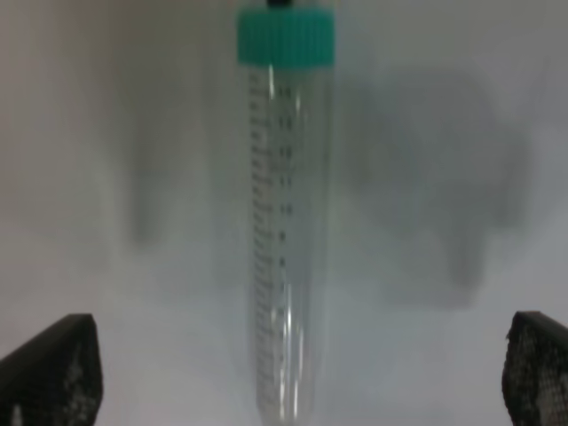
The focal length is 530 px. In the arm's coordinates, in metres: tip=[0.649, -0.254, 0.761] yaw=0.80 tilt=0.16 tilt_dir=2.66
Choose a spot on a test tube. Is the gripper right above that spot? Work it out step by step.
Test tube: pixel (286, 223)
Going straight down, the gripper lands at: (303, 308)
Error right in the image ≈ -0.005 m
Error up in the image ≈ 0.025 m
Image right, in the arm's axes = (cos(yaw), sin(yaw)) = (cos(0.80), sin(0.80)) = (0.697, 0.717)
Image up, in the arm's axes = (-sin(yaw), cos(yaw)) = (-0.717, 0.697)
Move = error right * image right + error up * image up = -0.005 * (0.697, 0.717) + 0.025 * (-0.717, 0.697) = (-0.021, 0.014) m
Target = tip + move = (0.649, -0.254) + (-0.021, 0.014) = (0.628, -0.240) m
Length of the move = sqrt((-0.021)^2 + 0.014^2) = 0.025 m
Lined up (within 0.02 m)? 0.025 >= 0.02, so no
